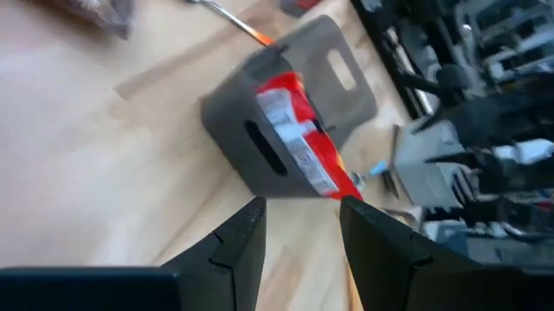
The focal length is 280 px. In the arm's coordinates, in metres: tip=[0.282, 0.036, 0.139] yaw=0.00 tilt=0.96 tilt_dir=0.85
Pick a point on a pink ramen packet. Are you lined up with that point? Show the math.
Pink ramen packet: pixel (108, 13)
Spot straight below the gripper: (156, 228)
Offset right in the picture: about -0.064 m
Offset up in the picture: about 0.154 m
Picture right, in the arm's axes = (cos(yaw), sin(yaw)) = (cos(0.00), sin(0.00)) = (1.000, 0.000)
Picture up, in the arm's axes = (-sin(yaw), cos(yaw)) = (0.000, 1.000)
Move = offset right * picture right + offset up * picture up = -0.064 * (1.000, 0.000) + 0.154 * (0.000, 1.000) = (-0.064, 0.154) m
Target = tip + move = (0.282, 0.036) + (-0.064, 0.154) = (0.218, 0.190) m
Length of the move = sqrt((-0.064)^2 + 0.154^2) = 0.167 m
Lined up (within 0.02 m)? 0.167 >= 0.02, so no
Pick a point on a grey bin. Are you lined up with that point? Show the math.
Grey bin: pixel (239, 128)
Spot straight below the gripper: (156, 228)
Offset right in the picture: about 0.042 m
Offset up in the picture: about 0.083 m
Picture right, in the arm's axes = (cos(yaw), sin(yaw)) = (cos(0.00), sin(0.00)) = (1.000, 0.000)
Picture up, in the arm's axes = (-sin(yaw), cos(yaw)) = (0.000, 1.000)
Move = offset right * picture right + offset up * picture up = 0.042 * (1.000, 0.000) + 0.083 * (0.000, 1.000) = (0.042, 0.083) m
Target = tip + move = (0.282, 0.036) + (0.042, 0.083) = (0.324, 0.119) m
Length of the move = sqrt(0.042^2 + 0.083^2) = 0.093 m
Lined up (within 0.02 m)? 0.093 >= 0.02, so no
